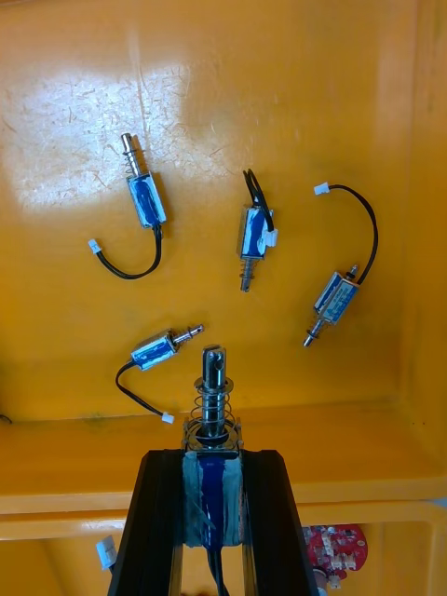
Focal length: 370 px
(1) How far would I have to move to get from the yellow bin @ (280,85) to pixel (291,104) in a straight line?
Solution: The distance from the yellow bin @ (280,85) to pixel (291,104) is 1.2 cm.
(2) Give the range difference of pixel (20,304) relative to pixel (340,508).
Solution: Pixel (20,304) is farther from the camera than pixel (340,508) by 3.9 cm.
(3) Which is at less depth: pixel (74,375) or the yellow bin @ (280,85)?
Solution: Of pixel (74,375) and the yellow bin @ (280,85), nearest the camera position is the yellow bin @ (280,85).
